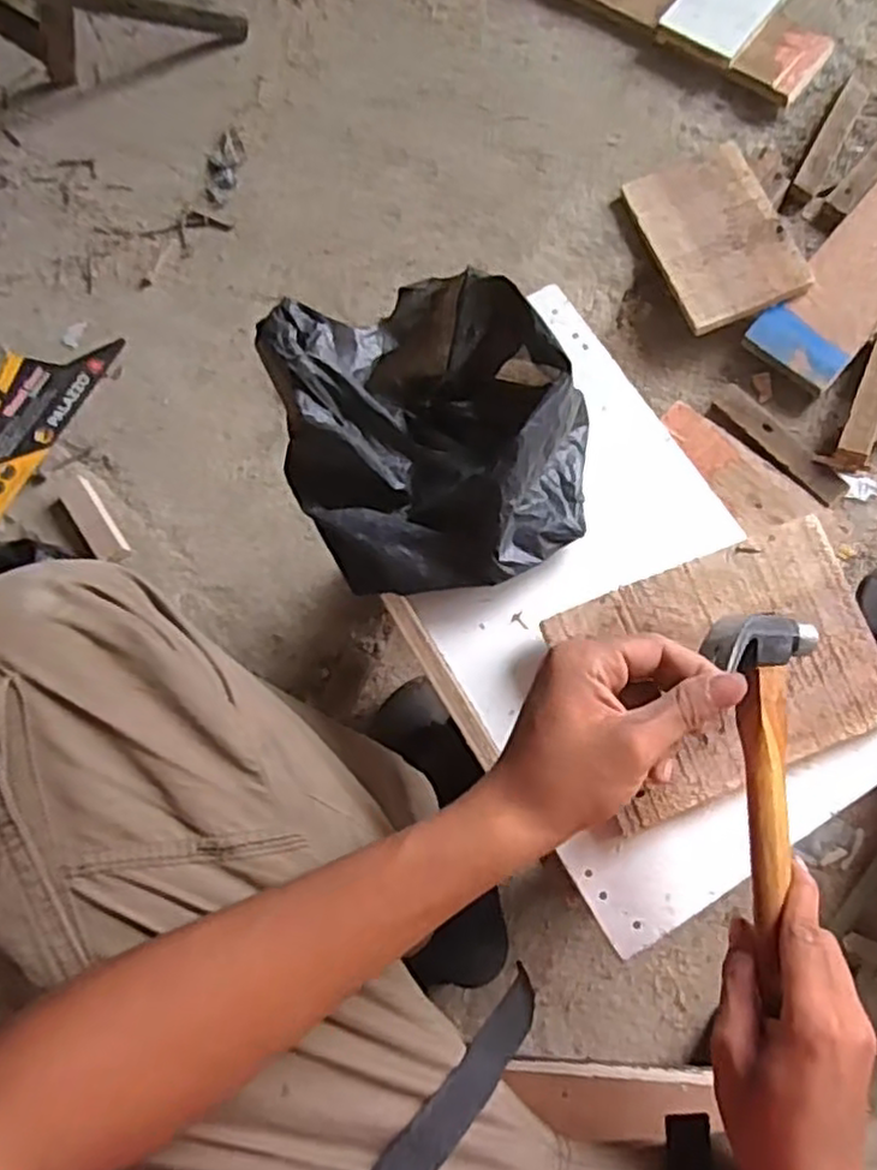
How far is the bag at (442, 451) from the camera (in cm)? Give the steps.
Opposite edges: (287, 428), (589, 428)
True size ≈ 19.7 cm
Size in the image = 589 - 287 = 302 px
Focal length ≈ 780 px
Depth = focal length * true size / size in the image = 780 * 19.7 / 302 = 50.9 cm
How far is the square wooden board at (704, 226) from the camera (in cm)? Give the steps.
Opposite edges: (677, 162), (758, 314)
True size ≈ 19.0 cm
Size in the image = sqrt((758 - 677)^2 + (314 - 162)^2) = 172 px
Depth = focal length * true size / size in the image = 780 * 19.0 / 172 = 86.2 cm
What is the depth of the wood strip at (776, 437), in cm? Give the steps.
Opposite edges: (714, 394), (843, 494)
True size ≈ 17.1 cm
Size in the image = sqrt((843 - 714)^2 + (494 - 394)^2) = 163 px
Depth = focal length * true size / size in the image = 780 * 17.1 / 163 = 81.8 cm
